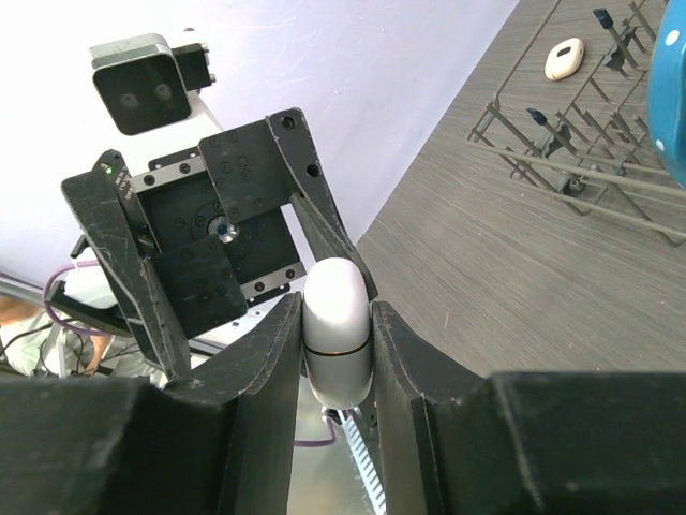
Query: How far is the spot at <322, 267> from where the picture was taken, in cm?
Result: 14.3
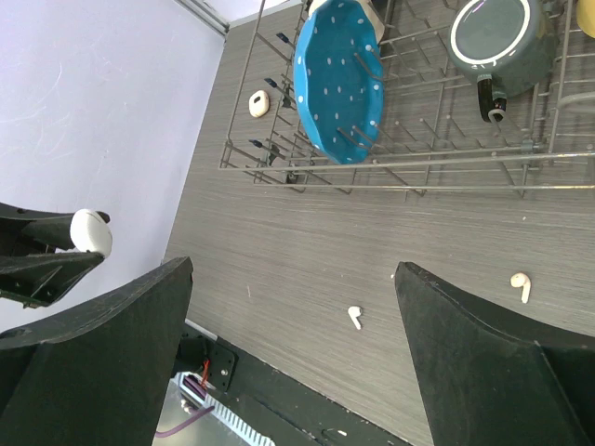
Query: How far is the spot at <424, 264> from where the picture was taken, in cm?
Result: 47.0
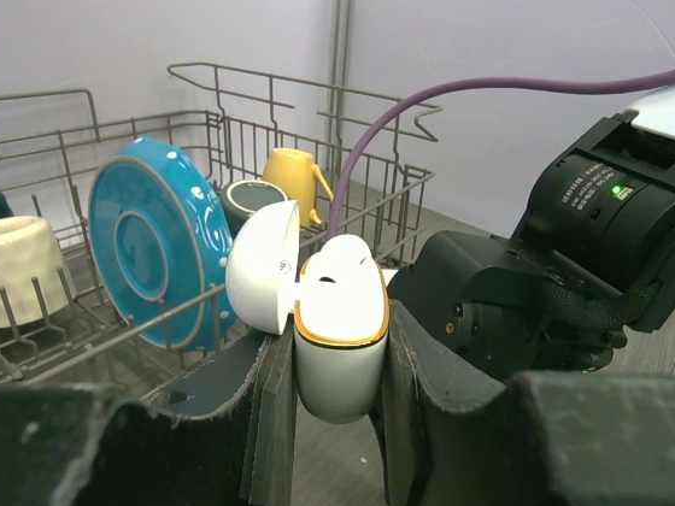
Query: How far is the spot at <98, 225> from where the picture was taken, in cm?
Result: 44.3
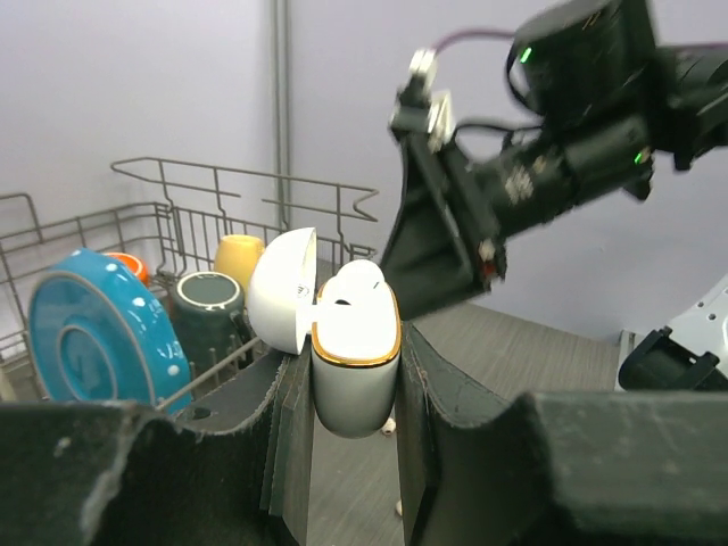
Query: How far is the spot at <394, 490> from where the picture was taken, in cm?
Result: 43.5
